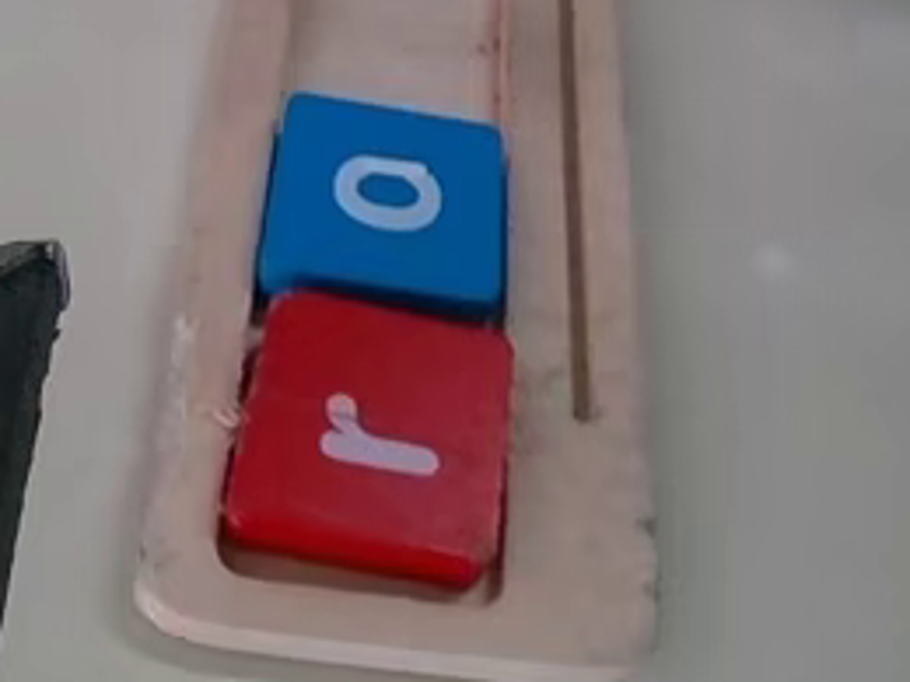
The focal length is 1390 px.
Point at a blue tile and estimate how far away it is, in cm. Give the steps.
Location: (383, 190)
Edge pixels: (269, 192), (506, 217)
Apparent size = sqrt((506 - 269)^2 + (217 - 192)^2) = 238 px
Physical size ≈ 3.1 cm
Distance from the camera = focal length * physical size / apparent size = 1390 * 3.1 / 238 = 18.1 cm
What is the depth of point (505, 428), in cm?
16.1
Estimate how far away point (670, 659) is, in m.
0.157
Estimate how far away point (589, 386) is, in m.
0.173
